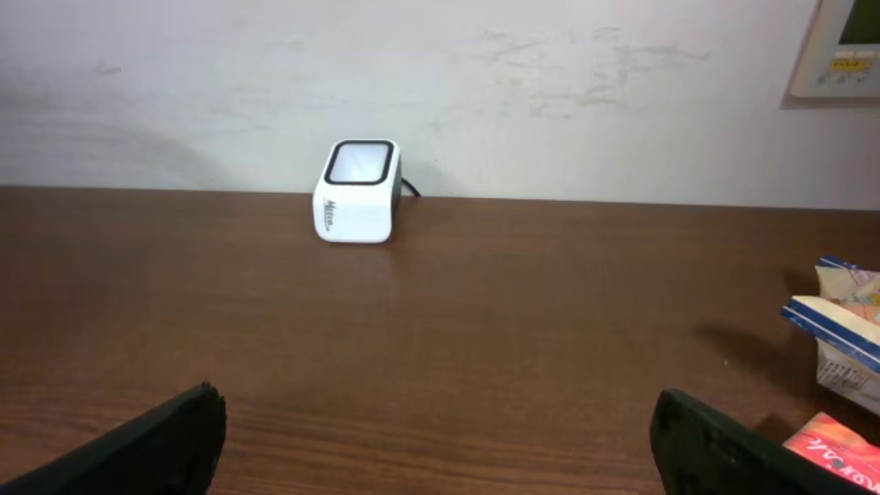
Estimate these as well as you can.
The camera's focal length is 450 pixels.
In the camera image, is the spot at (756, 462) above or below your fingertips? below
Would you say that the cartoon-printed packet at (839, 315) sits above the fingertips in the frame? yes
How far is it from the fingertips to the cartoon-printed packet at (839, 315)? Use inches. 12.1 inches
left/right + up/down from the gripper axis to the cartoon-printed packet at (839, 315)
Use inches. right by 9.8 inches and down by 3.2 inches
